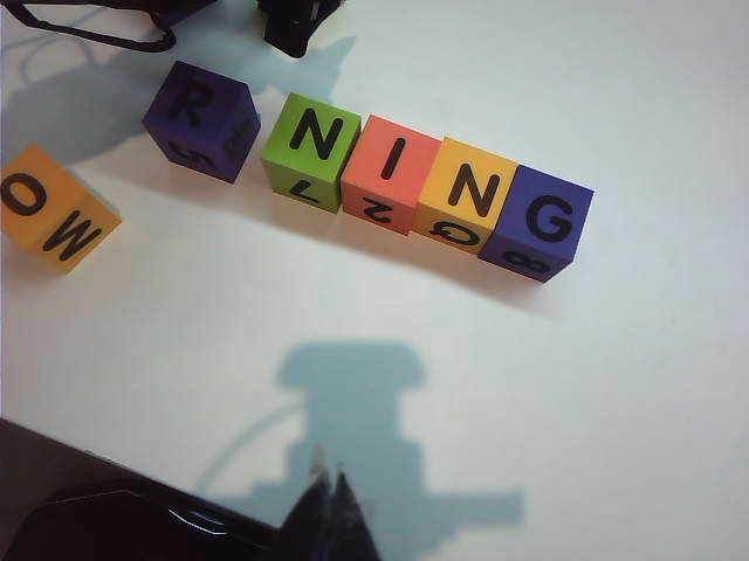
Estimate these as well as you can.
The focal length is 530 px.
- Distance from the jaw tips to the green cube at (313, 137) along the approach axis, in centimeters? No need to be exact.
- 28 cm.
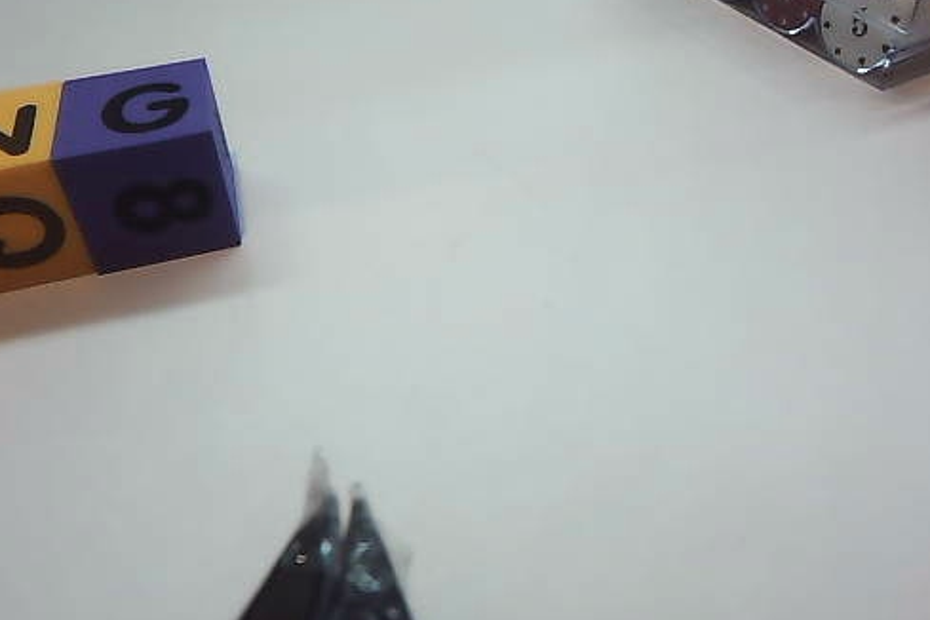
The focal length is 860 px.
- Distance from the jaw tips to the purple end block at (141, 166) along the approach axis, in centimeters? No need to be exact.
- 18 cm.
